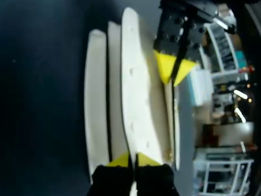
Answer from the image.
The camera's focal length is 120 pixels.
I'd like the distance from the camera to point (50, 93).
10.0 cm.

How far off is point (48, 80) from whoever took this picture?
10.0 cm.

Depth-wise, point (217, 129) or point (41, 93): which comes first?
Point (41, 93).

